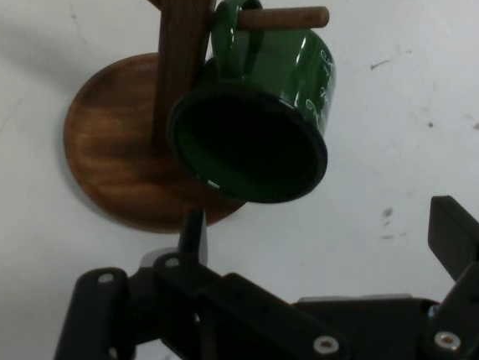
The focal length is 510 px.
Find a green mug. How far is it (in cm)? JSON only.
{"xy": [247, 131], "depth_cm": 34.9}
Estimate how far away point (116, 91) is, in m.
0.384
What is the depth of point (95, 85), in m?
0.381
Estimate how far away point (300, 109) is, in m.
0.263
